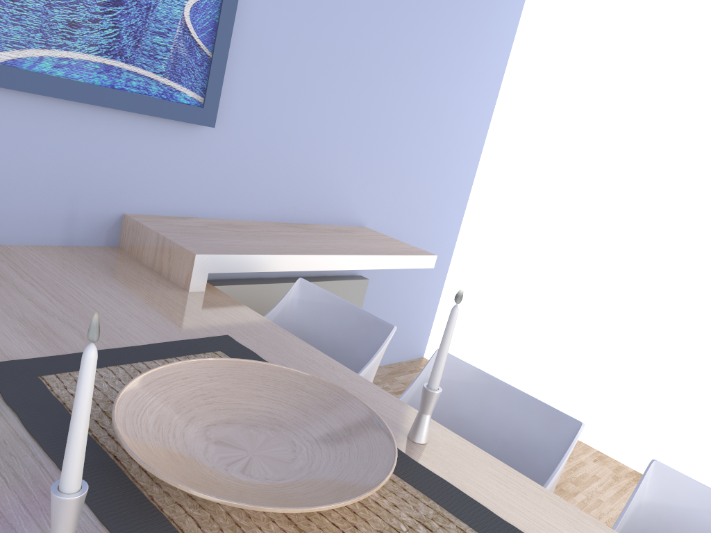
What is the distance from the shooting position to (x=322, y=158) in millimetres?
2751

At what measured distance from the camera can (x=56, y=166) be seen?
194 cm

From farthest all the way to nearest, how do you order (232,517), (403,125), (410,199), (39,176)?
(410,199), (403,125), (39,176), (232,517)

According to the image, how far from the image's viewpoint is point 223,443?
1104 mm

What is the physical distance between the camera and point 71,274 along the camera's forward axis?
1.80 metres

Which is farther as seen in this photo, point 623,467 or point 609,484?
point 623,467

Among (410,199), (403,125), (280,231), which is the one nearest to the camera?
(280,231)

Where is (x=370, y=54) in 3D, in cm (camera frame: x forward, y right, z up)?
(275, 7, 95)

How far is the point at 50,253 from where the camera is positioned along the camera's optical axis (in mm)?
1928

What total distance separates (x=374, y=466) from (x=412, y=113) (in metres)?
2.34

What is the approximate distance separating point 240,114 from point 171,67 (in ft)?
1.25

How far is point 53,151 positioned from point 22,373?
96 centimetres

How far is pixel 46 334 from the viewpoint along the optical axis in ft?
4.54

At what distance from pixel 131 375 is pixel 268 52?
4.94 ft

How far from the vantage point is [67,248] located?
202 cm

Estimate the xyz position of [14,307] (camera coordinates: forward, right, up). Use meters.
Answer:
(1.48, -0.82, -0.10)

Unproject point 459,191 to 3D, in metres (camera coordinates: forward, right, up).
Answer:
(3.63, 0.61, 0.44)

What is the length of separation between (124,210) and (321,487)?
4.87 feet

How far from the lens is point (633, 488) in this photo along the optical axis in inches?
115

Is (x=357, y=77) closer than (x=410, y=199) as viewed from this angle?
Yes

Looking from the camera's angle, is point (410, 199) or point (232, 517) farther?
point (410, 199)

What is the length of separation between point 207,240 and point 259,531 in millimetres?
1294

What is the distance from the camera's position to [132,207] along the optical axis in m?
2.17
